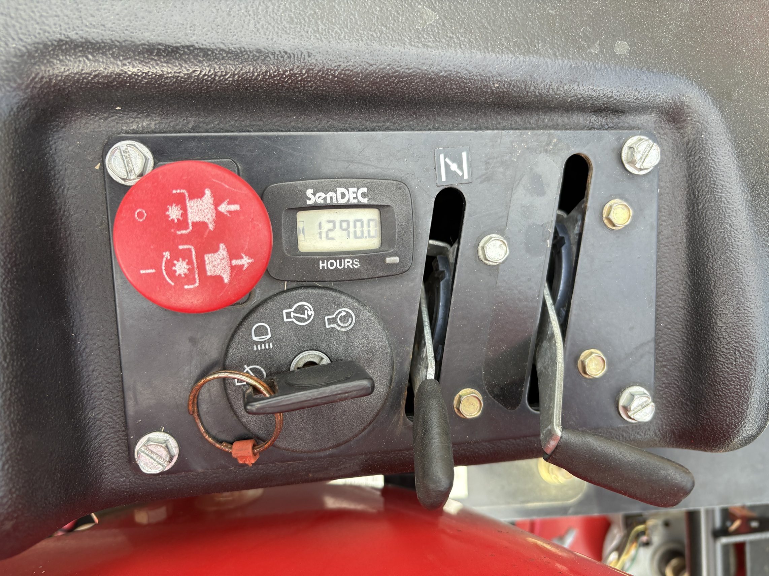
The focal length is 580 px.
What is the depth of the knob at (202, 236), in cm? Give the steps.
Opposite edges: (112, 236), (272, 236)
Actual size ≈ 4.5 cm
Apparent size = 272 - 112 = 160 px
Distance = focal length × actual size / apparent size = 580 × 4.5 / 160 = 16.3 cm
